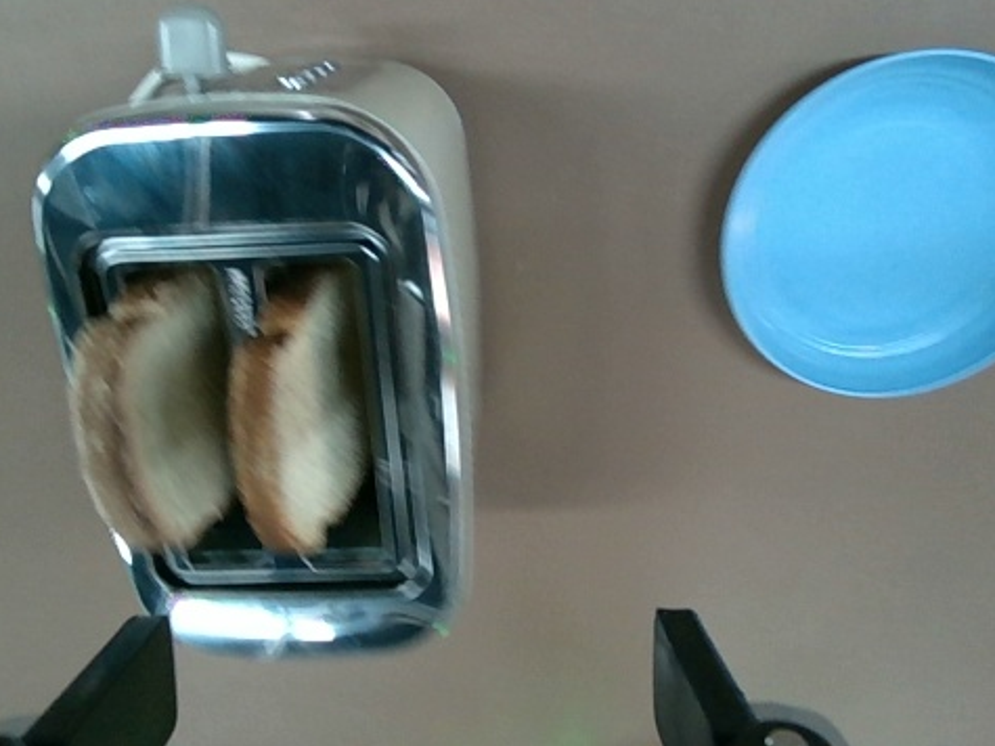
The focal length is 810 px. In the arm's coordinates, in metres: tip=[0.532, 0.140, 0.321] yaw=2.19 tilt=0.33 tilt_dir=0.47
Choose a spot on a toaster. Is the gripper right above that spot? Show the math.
Toaster: at (438, 250)
Where the gripper would land: (463, 295)
Gap right in the image ≈ -0.008 m
Gap up in the image ≈ 0.029 m
Image right, in the arm's axes = (cos(yaw), sin(yaw)) = (cos(2.19), sin(2.19)) = (-0.580, 0.814)
Image up, in the arm's axes = (-sin(yaw), cos(yaw)) = (-0.814, -0.580)
Move = gap right * image right + gap up * image up = -0.008 * (-0.580, 0.814) + 0.029 * (-0.814, -0.580) = (-0.019, -0.023) m
New position = tip + move = (0.532, 0.140) + (-0.019, -0.023) = (0.513, 0.117) m
Length of the move = sqrt((-0.019)^2 + (-0.023)^2) = 0.030 m
Lined up (within 0.02 m)? 0.030 >= 0.02, so no
